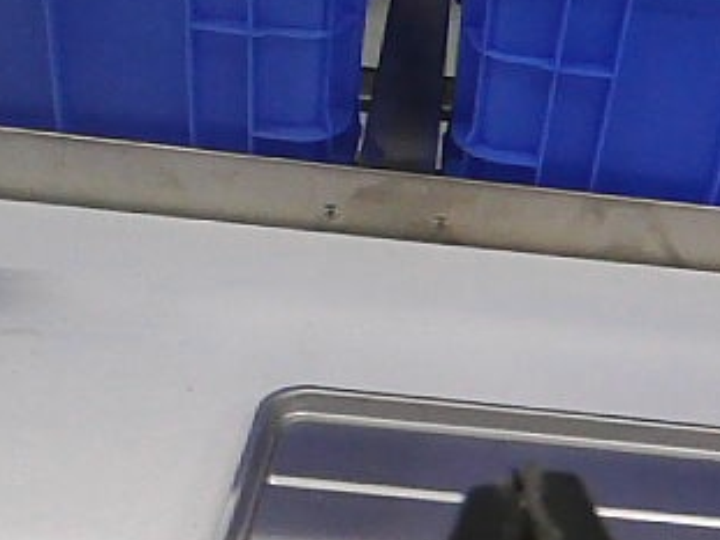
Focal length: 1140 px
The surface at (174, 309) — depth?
About 51.7 centimetres
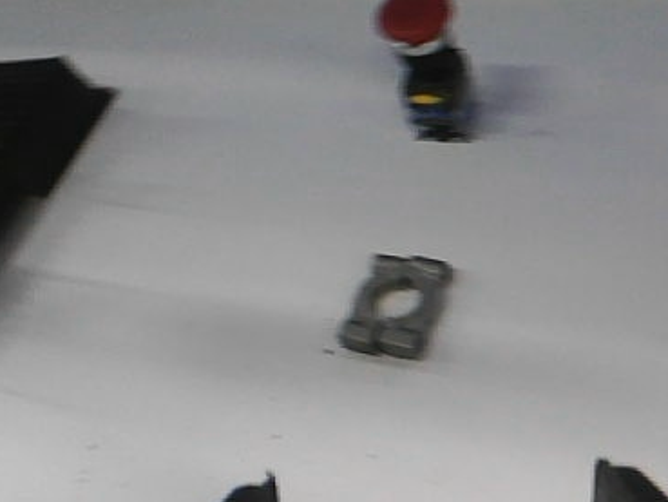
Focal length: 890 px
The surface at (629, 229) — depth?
About 42.1 centimetres
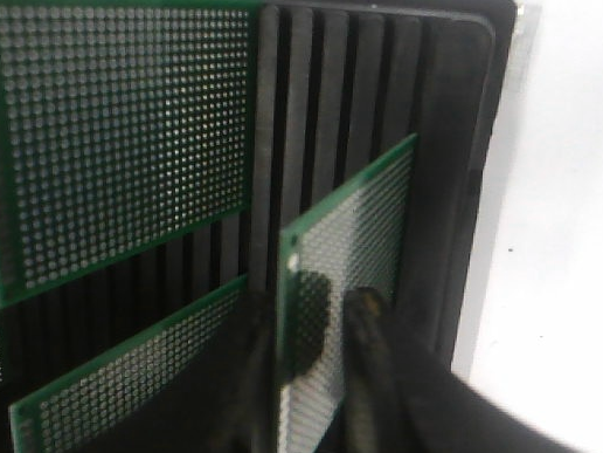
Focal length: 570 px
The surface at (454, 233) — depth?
About 16.1 centimetres
